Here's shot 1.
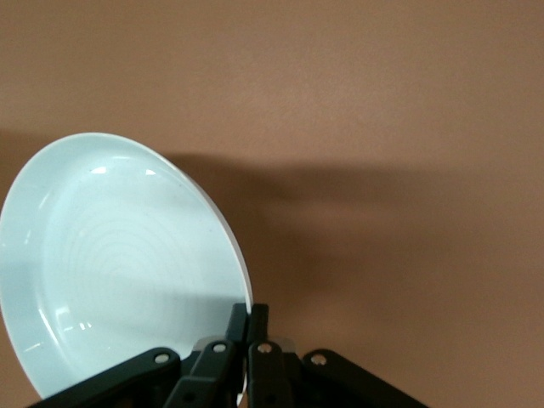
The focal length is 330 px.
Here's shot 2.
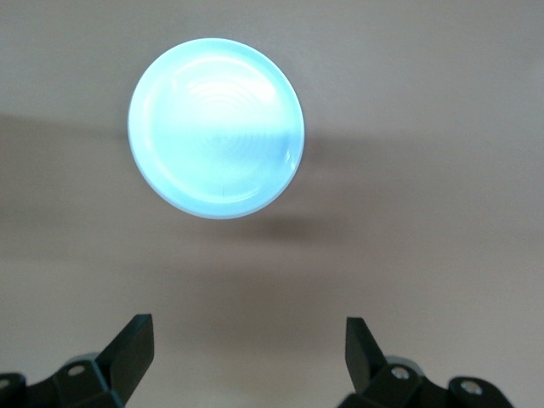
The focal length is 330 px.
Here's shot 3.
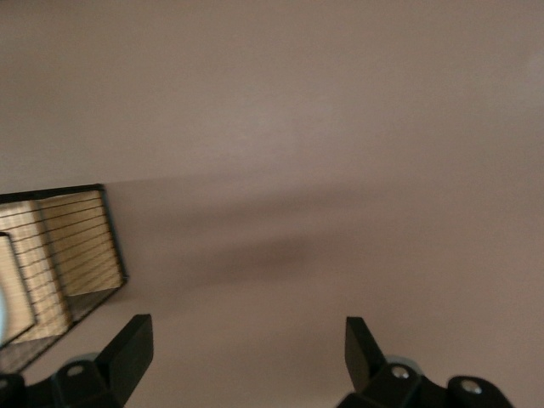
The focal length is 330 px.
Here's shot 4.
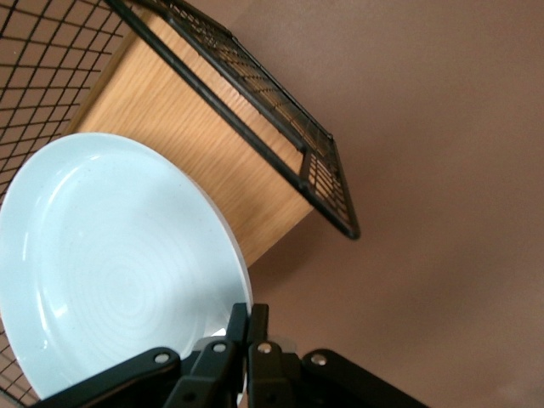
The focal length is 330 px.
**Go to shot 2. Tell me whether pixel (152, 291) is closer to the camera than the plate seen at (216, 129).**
No.

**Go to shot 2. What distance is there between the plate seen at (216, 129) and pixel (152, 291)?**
Best guess: 0.23 m.

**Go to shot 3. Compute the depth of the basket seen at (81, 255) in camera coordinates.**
It's 0.41 m away.

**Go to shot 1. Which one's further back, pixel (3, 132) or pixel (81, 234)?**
Pixel (3, 132) is further.

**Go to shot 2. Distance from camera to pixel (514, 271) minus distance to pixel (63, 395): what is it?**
Estimated 0.31 m.

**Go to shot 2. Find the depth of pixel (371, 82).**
Maybe 0.35 m.

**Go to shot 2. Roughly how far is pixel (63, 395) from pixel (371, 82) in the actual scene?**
0.36 m

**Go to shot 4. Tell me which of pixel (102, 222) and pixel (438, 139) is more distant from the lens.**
That would be pixel (438, 139).

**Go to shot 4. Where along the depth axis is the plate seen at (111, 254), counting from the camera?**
0.20 m from the camera.

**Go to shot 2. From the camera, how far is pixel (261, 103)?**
Estimated at 0.36 m.

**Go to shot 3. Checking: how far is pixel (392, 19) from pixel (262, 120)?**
I'd say 0.24 m.

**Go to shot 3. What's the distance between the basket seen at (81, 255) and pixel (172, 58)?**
Roughly 0.30 m.

